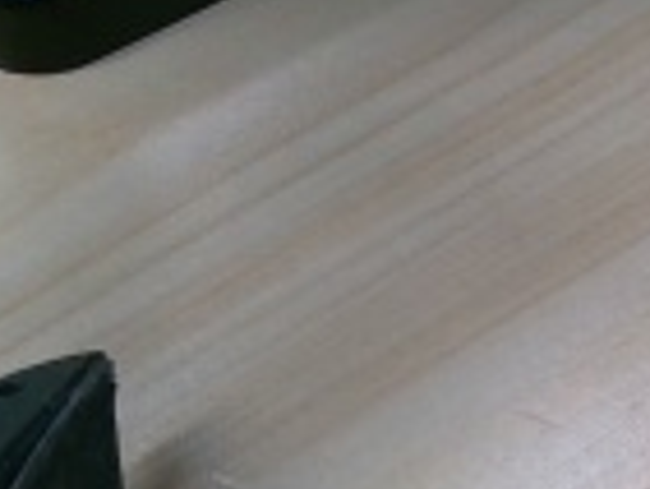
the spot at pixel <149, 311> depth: 12 cm
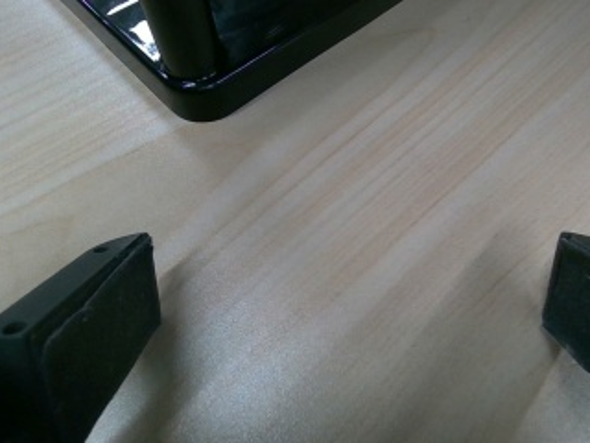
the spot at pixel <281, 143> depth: 12 cm
